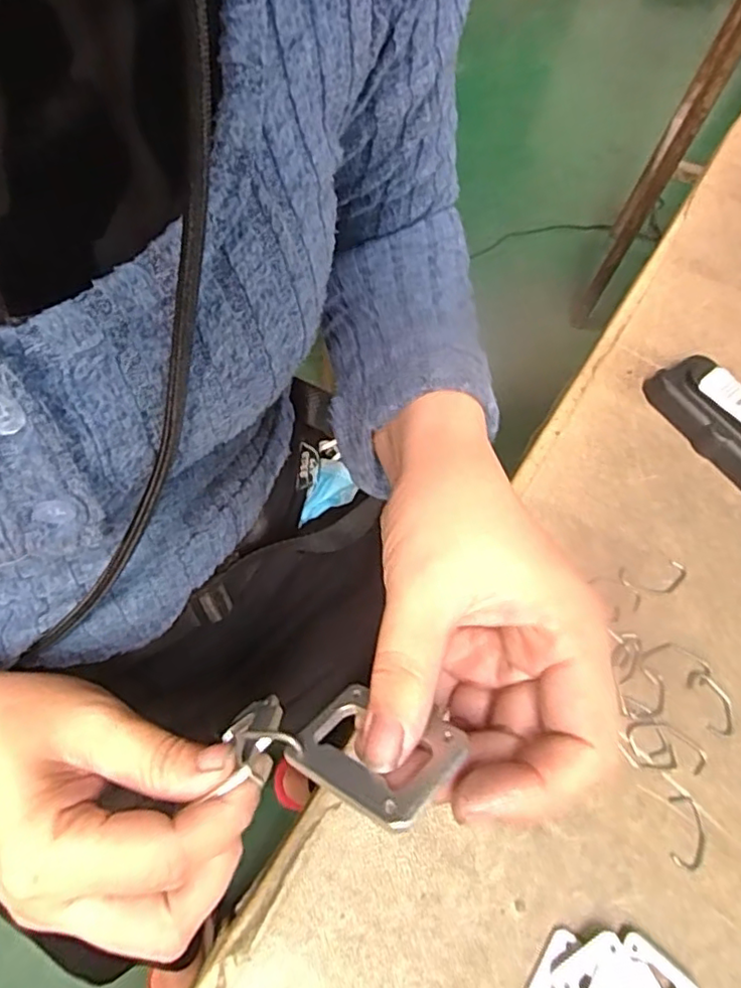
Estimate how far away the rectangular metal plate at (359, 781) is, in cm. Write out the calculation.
Edges: (321, 711), (442, 789)
Actual span ≈ 4.2 cm
Span in pixels = √((442 − 321)² + (789 − 711)²) = 144 px
Focal length ≈ 610 px
Distance = focal length × actual span / span in pixels = 610 × 4.2 / 144 = 17.8 cm
